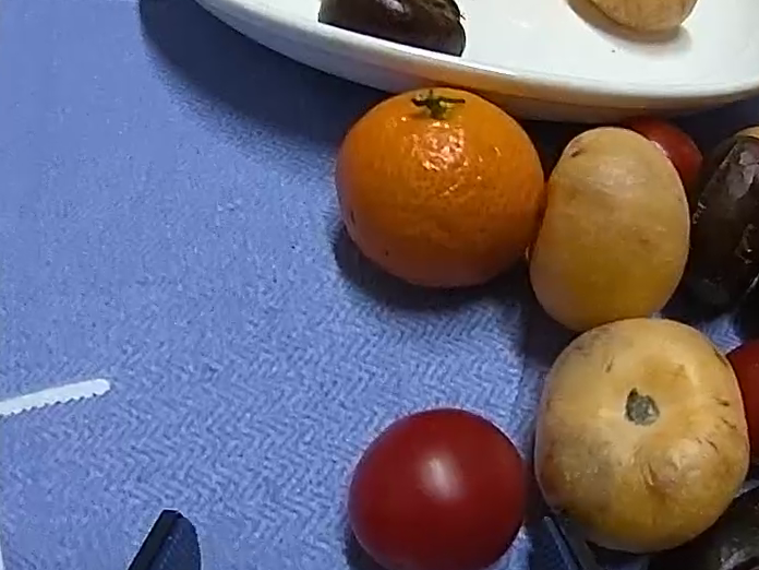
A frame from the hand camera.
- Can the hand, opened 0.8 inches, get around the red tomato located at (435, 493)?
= no
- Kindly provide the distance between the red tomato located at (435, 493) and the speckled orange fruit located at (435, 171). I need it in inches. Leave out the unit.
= 2.4
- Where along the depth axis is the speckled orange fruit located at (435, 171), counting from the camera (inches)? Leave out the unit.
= 5.0
